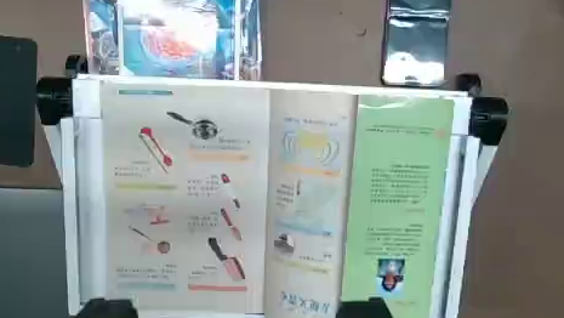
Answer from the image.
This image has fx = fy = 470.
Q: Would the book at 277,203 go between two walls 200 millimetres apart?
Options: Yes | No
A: No
